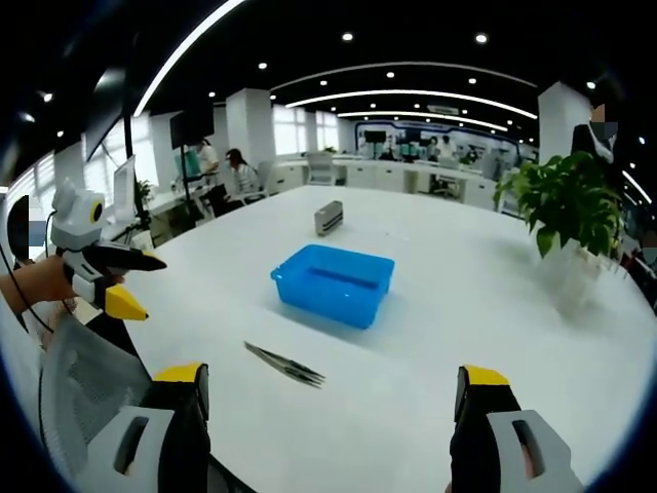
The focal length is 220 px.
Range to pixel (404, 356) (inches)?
9.6 inches
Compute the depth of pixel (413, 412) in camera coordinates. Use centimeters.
17.7 centimeters
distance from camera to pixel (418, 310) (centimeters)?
31.4 centimeters
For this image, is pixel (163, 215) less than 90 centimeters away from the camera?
no
